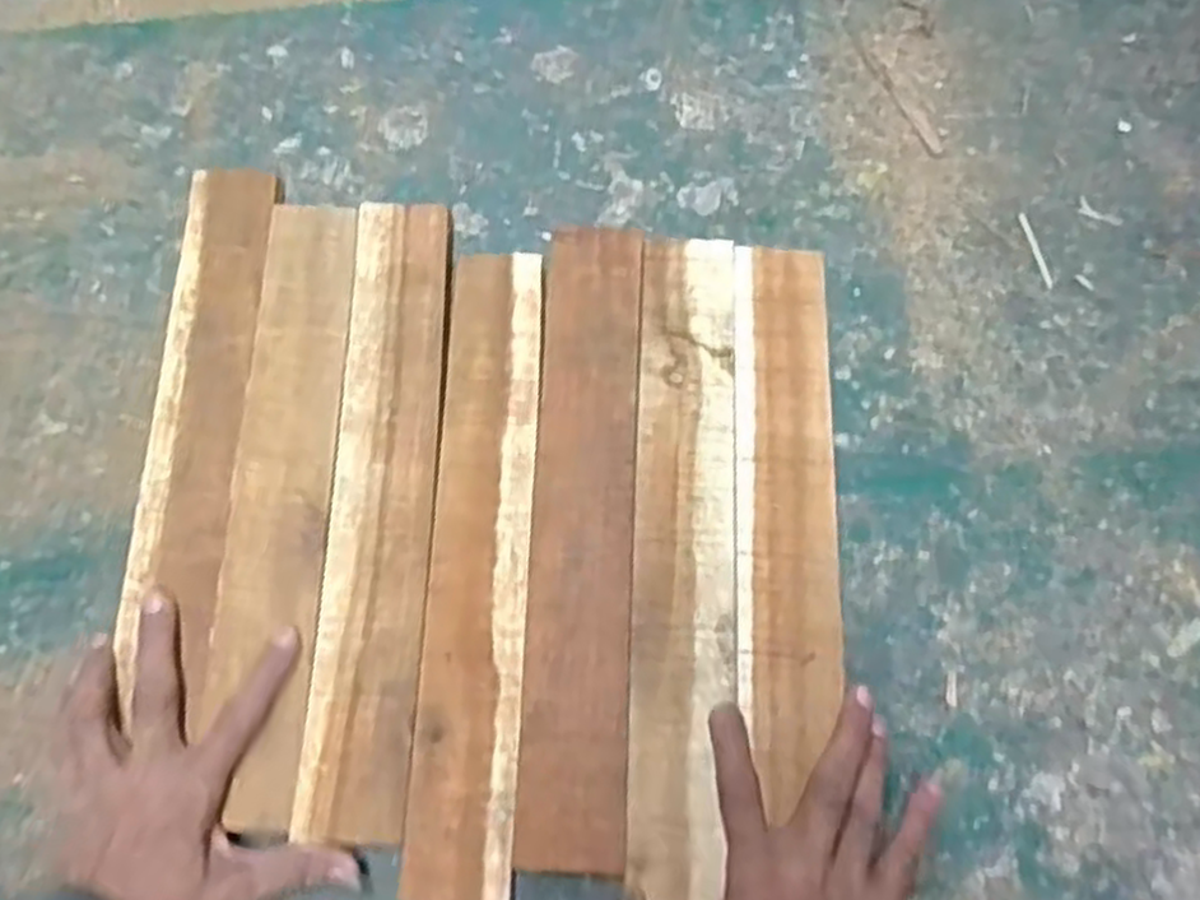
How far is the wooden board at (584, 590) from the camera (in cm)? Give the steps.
Endpoints: (588, 227), (567, 872)
Actual span ~ 36.2 cm
Span in the image = sqrt((588 - 567)**2 + (872 - 227)**2) = 645 px
Focal length ~ 930 px
Distance from the camera = focal length * actual span / span in the image = 930 * 36.2 / 645 = 52.2 cm
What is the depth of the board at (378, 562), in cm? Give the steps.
Endpoints: (411, 205), (345, 842)
Actual span ~ 36.4 cm
Span in the image = sqrt((411 - 345)**2 + (842 - 205)**2) = 640 px
Distance from the camera = focal length * actual span / span in the image = 930 * 36.4 / 640 = 52.9 cm
